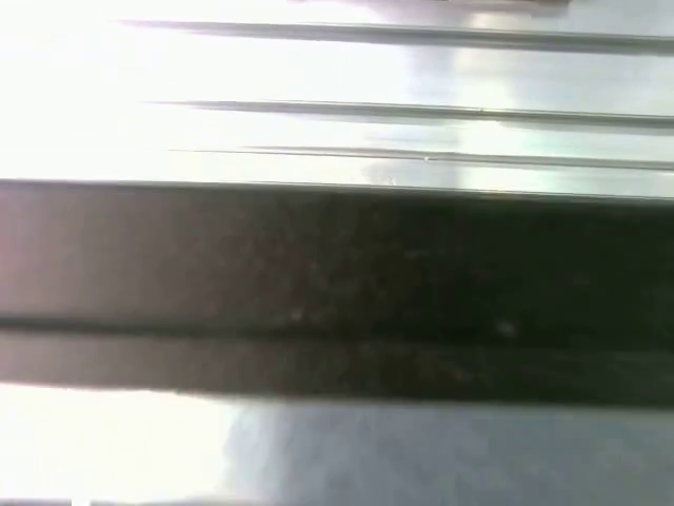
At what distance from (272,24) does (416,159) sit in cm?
9.6

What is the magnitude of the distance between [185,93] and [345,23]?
0.278 ft

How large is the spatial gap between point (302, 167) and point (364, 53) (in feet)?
0.206

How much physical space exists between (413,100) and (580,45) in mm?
86

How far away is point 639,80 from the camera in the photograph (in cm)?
20.1

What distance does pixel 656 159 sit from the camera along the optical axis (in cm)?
20.1

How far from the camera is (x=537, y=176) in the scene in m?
0.201

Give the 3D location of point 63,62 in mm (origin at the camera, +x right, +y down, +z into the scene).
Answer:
(-133, -95, 202)

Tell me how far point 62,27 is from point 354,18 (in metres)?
0.142

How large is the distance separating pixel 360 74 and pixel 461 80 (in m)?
0.049

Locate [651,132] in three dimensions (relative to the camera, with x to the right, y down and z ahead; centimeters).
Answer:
(15.4, -6.1, 20.1)

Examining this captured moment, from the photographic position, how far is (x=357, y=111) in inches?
7.96

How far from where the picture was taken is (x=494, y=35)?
202 mm

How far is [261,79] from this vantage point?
0.201 m

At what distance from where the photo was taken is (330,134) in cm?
20.3

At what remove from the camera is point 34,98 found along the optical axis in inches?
7.99

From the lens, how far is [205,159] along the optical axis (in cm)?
20.3

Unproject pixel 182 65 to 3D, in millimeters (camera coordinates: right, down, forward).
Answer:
(-74, -93, 201)
